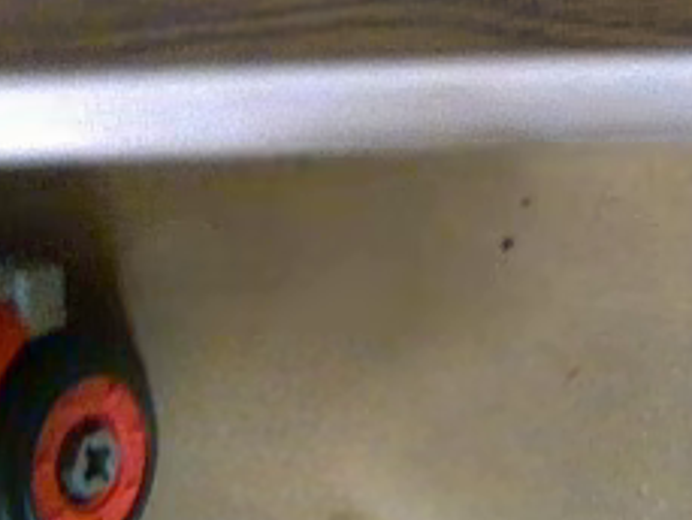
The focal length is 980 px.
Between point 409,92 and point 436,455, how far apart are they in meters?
0.06

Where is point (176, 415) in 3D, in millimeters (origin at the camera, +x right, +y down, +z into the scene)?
(-27, 26, 170)

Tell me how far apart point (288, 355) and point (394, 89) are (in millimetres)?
50

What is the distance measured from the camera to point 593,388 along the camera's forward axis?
0.513 ft

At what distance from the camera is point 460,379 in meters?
0.16

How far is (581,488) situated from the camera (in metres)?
0.16

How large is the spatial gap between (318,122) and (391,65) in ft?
0.06

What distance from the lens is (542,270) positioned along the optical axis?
0.16m

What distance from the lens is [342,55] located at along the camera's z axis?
139 millimetres

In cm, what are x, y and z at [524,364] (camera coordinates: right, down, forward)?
(3.0, 1.7, 15.9)

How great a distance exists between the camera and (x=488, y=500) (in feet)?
0.54

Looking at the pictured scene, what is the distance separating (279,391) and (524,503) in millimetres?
45

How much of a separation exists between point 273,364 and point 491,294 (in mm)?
38

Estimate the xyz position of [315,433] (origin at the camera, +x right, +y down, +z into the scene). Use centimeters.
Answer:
(-0.4, 2.9, 16.8)

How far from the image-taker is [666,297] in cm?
14.9

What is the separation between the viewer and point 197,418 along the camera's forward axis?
0.17 metres

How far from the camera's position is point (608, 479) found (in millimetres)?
157
